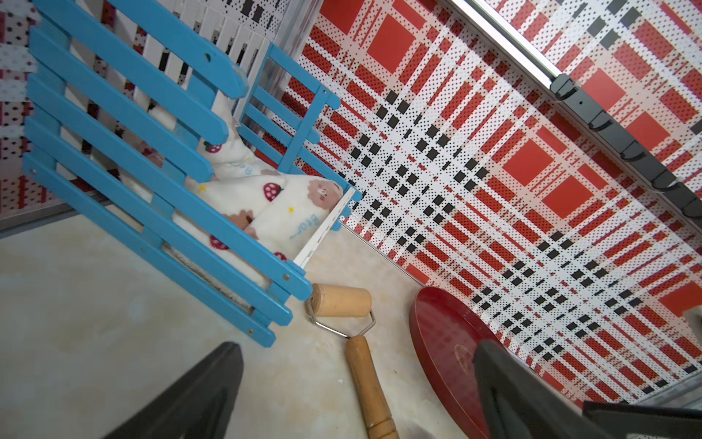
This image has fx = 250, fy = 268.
Lateral offset direction of the wooden handle near (371, 397) relative to the TCP: left or right? right
Before grasping the wooden rolling pin near (335, 300), does the gripper need to go left? Write 1 for yes and 0 for no. 1
How much further along its pointing direction must the tool tip go to reach the level of the wooden rolling pin near (335, 300)? [mm] roughly 184 millimetres
Where is the wooden handle near (371, 397) vertically relative to where my hand is pointing, in the wrist camera image? [mm] down by 202 millimetres
